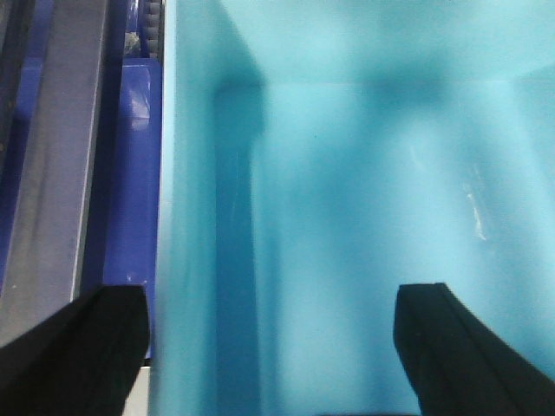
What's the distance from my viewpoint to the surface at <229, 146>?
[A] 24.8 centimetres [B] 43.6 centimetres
A
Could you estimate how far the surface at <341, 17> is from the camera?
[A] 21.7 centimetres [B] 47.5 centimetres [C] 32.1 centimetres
A
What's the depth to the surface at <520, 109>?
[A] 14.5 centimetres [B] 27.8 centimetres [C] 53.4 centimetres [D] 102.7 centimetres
B
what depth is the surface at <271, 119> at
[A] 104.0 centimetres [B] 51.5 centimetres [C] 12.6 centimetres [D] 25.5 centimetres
D
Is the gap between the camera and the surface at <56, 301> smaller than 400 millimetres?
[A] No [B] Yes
B
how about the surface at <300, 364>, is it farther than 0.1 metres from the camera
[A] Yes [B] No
A
